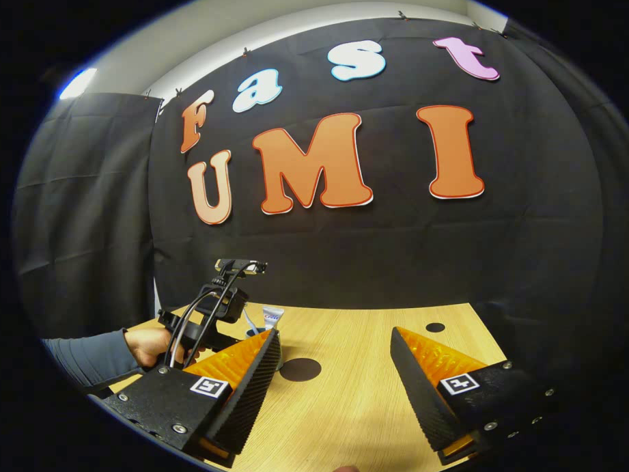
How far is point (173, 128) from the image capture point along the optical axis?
813 millimetres

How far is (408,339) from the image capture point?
0.12 m

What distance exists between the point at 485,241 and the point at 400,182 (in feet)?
0.96

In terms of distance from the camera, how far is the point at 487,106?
1.106ft

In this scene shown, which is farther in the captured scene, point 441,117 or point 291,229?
point 291,229

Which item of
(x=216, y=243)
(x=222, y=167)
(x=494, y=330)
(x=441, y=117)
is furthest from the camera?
(x=216, y=243)

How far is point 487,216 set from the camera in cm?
42.5

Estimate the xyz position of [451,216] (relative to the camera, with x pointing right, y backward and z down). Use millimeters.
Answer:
(339, -468, -58)

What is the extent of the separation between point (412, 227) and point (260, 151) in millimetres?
525

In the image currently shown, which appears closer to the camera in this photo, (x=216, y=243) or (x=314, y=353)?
(x=314, y=353)

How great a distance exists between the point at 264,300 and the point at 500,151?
94.7 cm

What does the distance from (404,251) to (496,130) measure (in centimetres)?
47.2

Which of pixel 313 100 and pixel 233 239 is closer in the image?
pixel 313 100

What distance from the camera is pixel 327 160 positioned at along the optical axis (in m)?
0.56

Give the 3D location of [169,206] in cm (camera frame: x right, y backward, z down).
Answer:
(-68.9, -85.4, -15.7)

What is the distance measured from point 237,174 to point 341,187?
37.7cm

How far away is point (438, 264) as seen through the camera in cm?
51.5

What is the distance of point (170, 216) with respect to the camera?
2.817 feet

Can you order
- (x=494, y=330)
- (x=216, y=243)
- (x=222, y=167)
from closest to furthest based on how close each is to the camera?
(x=494, y=330) → (x=222, y=167) → (x=216, y=243)

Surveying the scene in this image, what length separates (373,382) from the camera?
0.30 m

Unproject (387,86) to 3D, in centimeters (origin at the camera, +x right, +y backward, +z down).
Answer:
(19.0, -44.3, -47.4)

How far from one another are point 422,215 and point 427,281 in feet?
0.69

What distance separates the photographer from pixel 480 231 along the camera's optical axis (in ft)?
1.45
